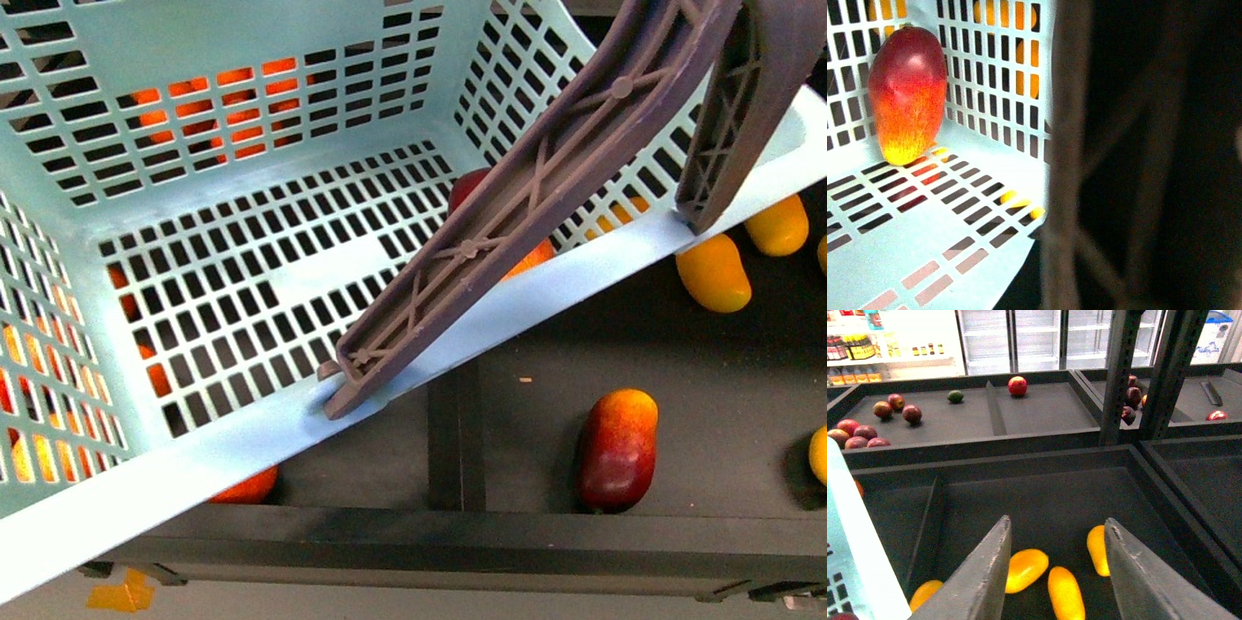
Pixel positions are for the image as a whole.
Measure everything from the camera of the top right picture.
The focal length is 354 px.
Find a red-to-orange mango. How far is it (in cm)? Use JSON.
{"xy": [907, 96], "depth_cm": 27.3}
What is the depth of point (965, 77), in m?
0.31
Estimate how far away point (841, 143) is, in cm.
29.1
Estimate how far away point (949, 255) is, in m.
0.24
